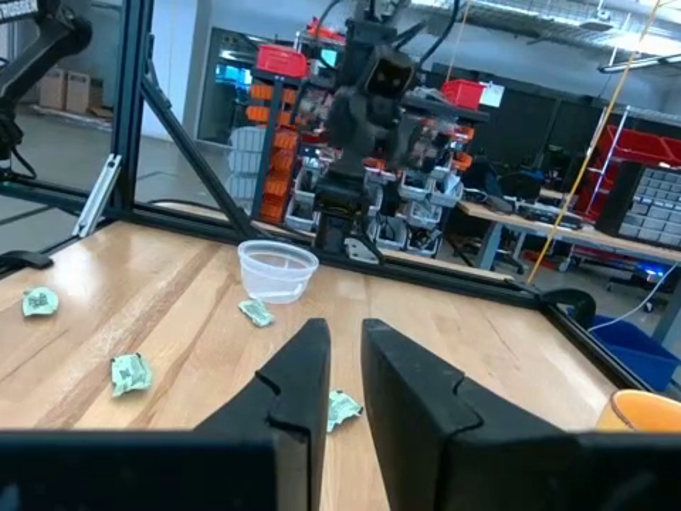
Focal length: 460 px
The spot at pixel [514, 138] lies at roughly 405.2 cm from the camera.
The distance of the spot at pixel [389, 229] from the spot at pixel [514, 138] is about 220.9 cm.
Relative to the camera, the spot at pixel [193, 362] sits at a depth of 40.9 cm.
The depth of the spot at pixel [437, 383] is 7.3 cm.
The distance from the camera to the spot at pixel [555, 396] comes out to 52.2 cm.
Measured in 3D, the distance from the spot at pixel [555, 396] to the spot at pixel [437, 383] is 51.6 cm.
The spot at pixel [389, 229] has a depth from the camera of 241.9 cm.
The 3D distance between the spot at pixel [193, 362] and the spot at pixel [389, 64] comes to 36.7 cm.
